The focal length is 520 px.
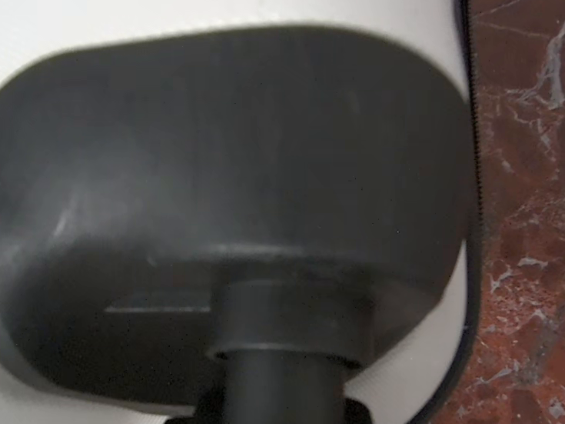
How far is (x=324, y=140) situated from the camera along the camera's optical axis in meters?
0.068

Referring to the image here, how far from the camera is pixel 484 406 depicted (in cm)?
27.4

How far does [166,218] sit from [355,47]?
0.113 ft

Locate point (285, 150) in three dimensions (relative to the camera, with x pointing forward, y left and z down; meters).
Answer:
(0.067, 0.000, -0.007)

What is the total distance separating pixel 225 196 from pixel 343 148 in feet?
0.053

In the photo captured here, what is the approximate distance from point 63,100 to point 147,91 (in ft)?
0.043

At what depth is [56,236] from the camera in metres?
0.068

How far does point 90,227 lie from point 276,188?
0.080ft

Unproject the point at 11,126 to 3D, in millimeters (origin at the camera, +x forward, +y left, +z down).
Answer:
(77, 40, -11)

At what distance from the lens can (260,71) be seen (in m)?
0.073

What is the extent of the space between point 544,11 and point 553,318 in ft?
0.571

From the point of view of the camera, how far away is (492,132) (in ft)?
1.048

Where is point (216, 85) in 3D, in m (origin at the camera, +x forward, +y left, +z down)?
(0.072, 0.009, -0.015)

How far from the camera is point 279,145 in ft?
0.221

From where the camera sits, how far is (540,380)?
0.900ft

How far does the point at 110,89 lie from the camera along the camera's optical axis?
0.075 meters

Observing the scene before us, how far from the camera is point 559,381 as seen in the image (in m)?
0.273
